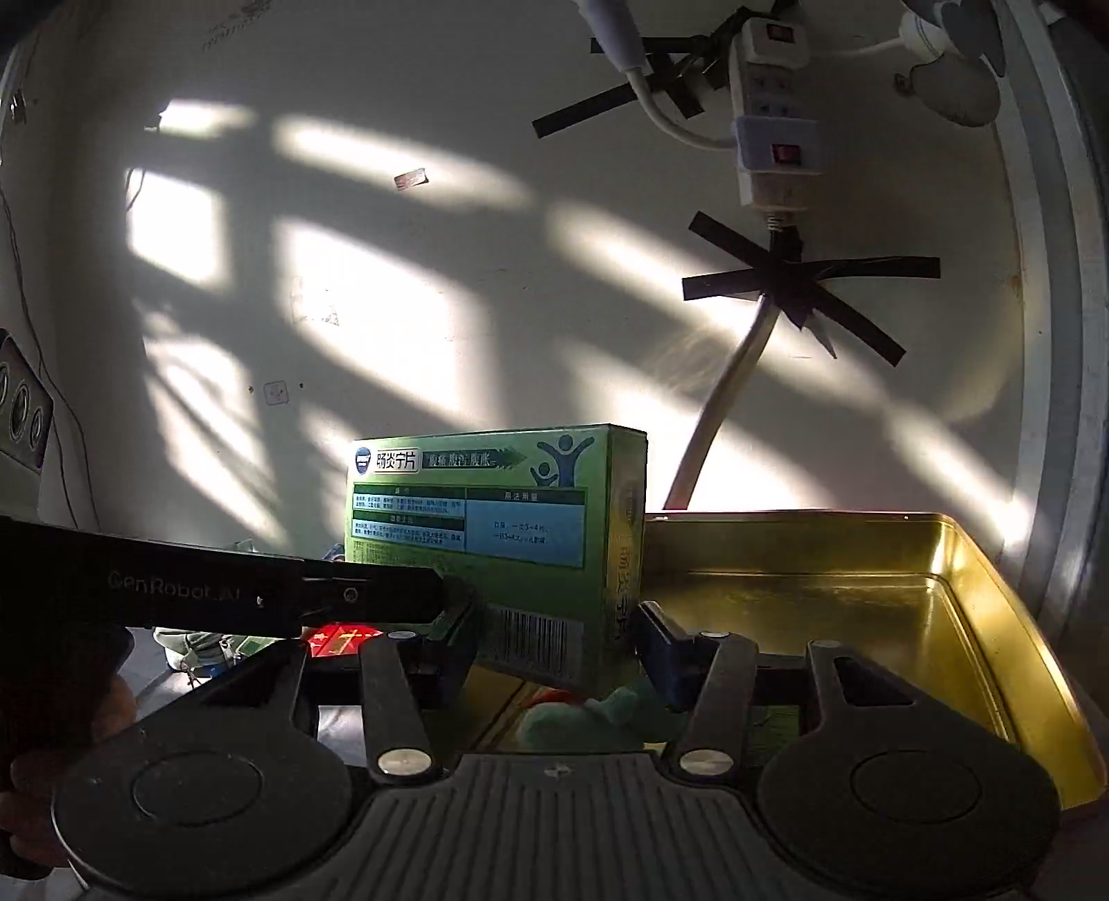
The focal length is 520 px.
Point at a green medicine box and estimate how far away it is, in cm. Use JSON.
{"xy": [537, 518], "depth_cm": 13.4}
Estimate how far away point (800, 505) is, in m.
0.418
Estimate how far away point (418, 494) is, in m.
0.159
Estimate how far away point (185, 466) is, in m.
0.543
